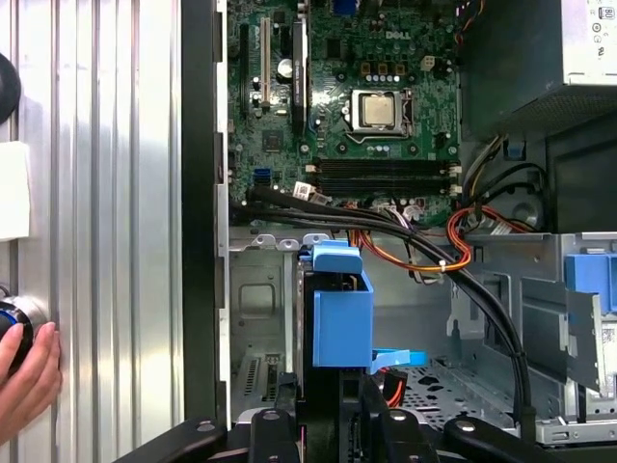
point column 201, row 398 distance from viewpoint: 22.4 cm
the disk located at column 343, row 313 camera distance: 12.4 cm
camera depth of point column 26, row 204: 37.8 cm
